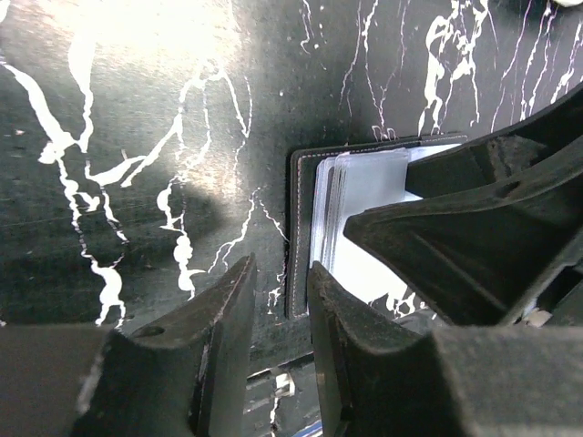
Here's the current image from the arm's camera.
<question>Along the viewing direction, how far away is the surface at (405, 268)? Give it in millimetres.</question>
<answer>164</answer>
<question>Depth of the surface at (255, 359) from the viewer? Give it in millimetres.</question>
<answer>213</answer>
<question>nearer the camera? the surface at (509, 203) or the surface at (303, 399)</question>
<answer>surface at (509, 203)</answer>
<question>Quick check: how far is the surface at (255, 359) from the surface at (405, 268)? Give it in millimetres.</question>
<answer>107</answer>
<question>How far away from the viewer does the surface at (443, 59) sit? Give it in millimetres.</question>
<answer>223</answer>
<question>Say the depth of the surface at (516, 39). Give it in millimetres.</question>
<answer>261</answer>
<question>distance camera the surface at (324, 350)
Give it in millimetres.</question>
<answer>81</answer>
